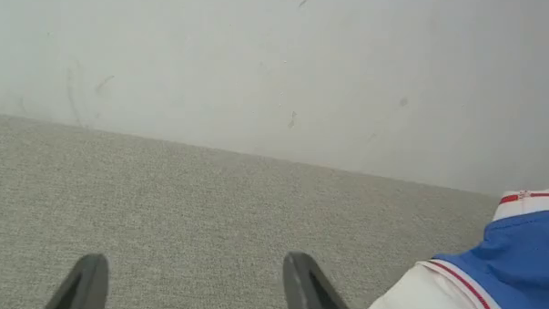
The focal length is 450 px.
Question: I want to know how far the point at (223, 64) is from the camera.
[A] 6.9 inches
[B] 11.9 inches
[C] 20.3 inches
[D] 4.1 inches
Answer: [C]

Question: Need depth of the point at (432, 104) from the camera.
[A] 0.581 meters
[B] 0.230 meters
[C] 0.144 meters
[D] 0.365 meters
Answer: [A]

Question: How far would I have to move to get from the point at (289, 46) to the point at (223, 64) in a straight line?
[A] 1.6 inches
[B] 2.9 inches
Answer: [B]

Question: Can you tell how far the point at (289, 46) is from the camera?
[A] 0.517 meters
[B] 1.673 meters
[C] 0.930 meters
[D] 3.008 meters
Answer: [A]

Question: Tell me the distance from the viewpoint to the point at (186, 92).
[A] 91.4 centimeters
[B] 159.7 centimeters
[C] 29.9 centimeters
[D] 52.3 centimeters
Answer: [D]

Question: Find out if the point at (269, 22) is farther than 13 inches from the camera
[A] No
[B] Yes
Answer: [B]

